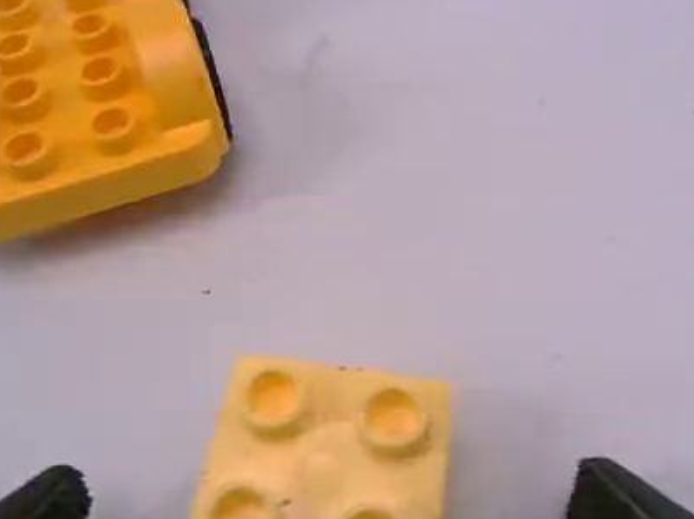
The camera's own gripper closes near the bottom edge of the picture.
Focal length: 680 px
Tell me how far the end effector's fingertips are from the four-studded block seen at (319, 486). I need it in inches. ~0.5 in
